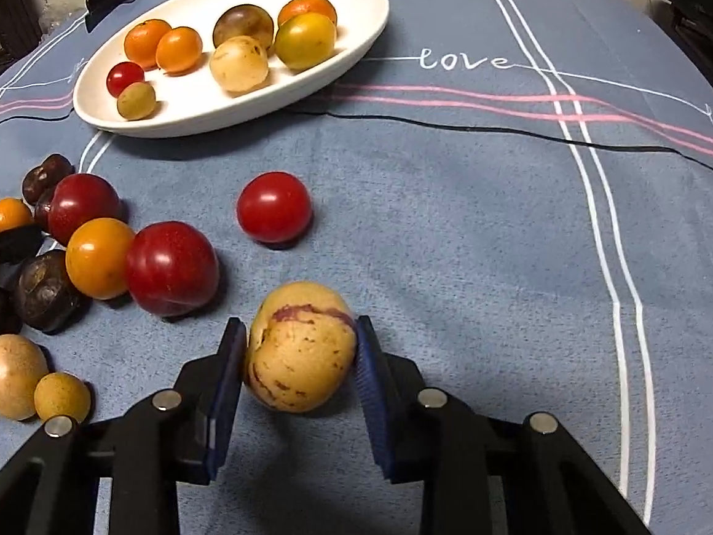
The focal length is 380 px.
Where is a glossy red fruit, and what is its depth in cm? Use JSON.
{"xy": [171, 262], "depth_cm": 13.3}
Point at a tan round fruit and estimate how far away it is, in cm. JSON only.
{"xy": [10, 364], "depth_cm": 12.3}
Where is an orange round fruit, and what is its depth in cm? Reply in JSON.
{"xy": [96, 254], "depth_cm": 14.2}
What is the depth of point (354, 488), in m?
0.103
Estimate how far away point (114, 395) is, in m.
0.135
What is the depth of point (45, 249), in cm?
19.5
